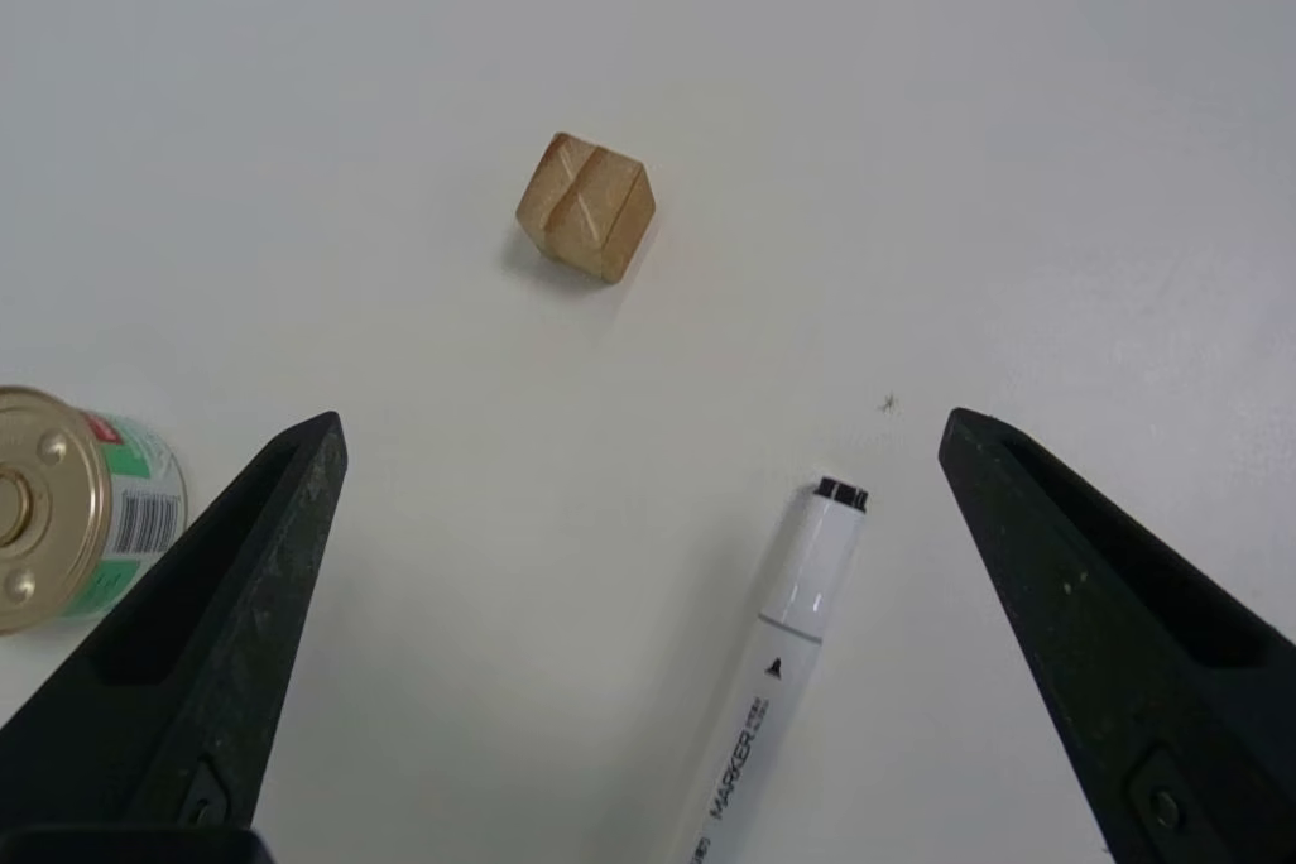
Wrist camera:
Give me the width of the wooden cube at pixel x=584, y=212, please. Report lengths in millimetres. Reply in plain English. Around 32 millimetres, I'd say.
Report the depth value at the tin can at pixel x=39, y=509. Report lengths in millimetres. Reply in plain English. 216 millimetres or so.
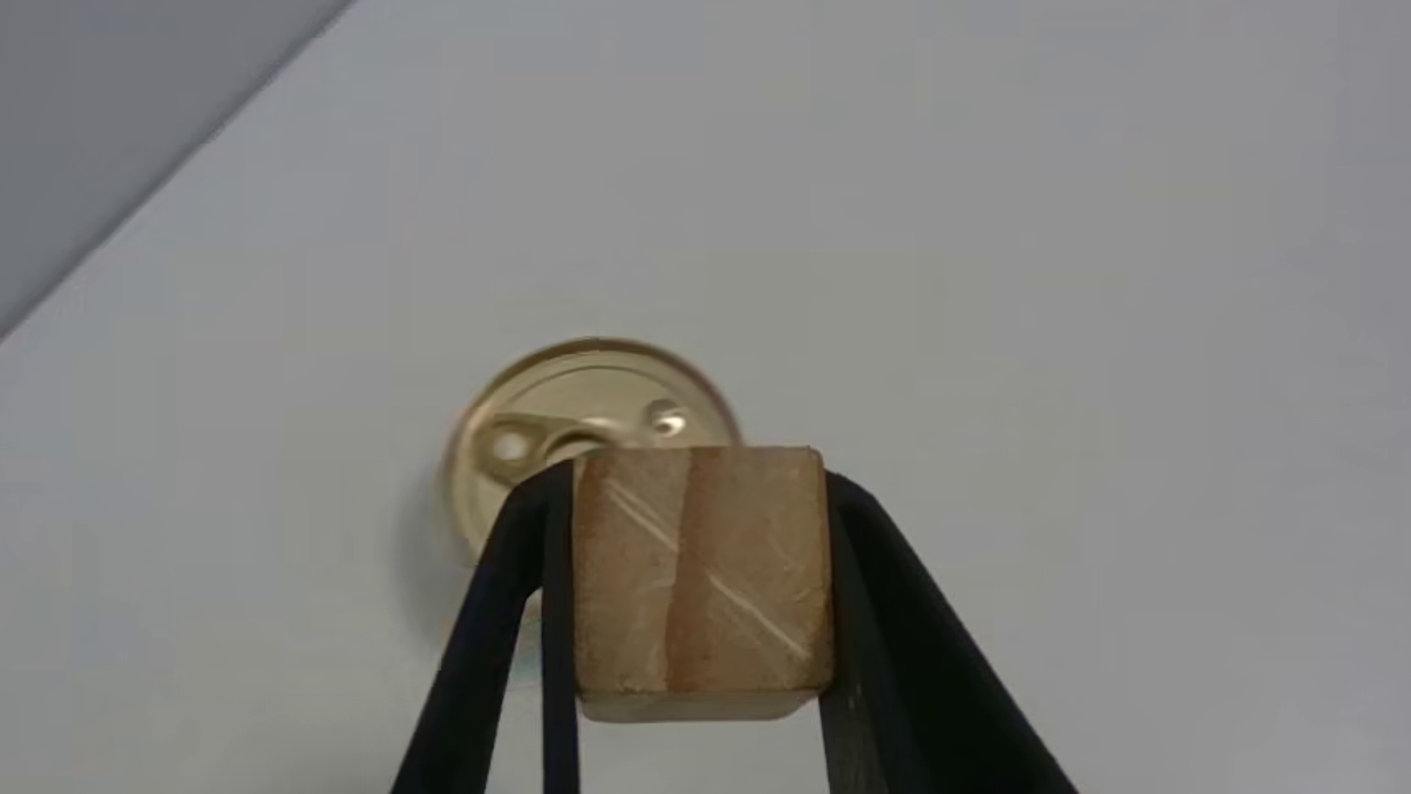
Report the depth value at the tin can at pixel x=595, y=396. Report lengths in millimetres. Reply in plain English. 243 millimetres or so.
